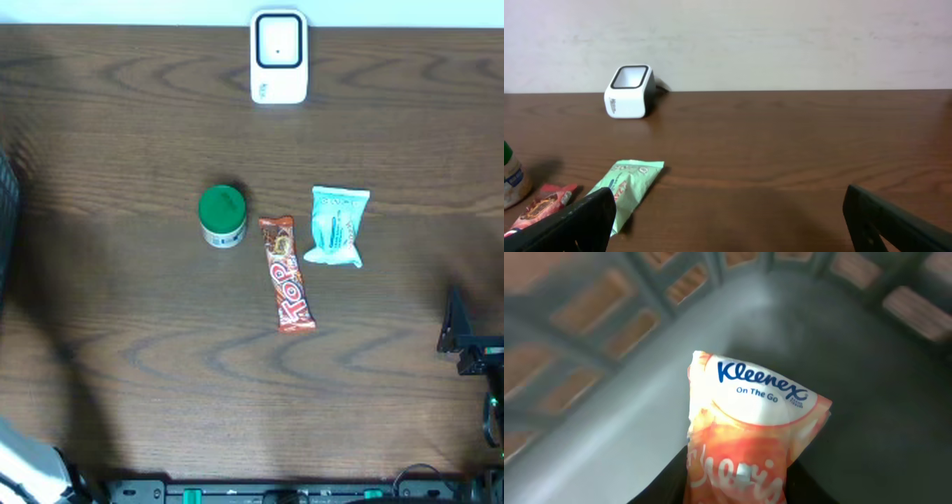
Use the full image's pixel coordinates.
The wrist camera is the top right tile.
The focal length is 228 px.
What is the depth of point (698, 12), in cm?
50.6
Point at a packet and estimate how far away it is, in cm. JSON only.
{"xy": [626, 183], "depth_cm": 28.6}
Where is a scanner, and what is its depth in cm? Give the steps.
Location: (630, 92)
Endpoints: (605, 91), (656, 91)
Apparent size = 656 - 605 = 51 px
True size ≈ 11.2 cm
Depth = focal length * true size / apparent size = 228 * 11.2 / 51 = 50.1 cm
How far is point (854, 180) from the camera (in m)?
0.32
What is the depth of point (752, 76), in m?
0.57
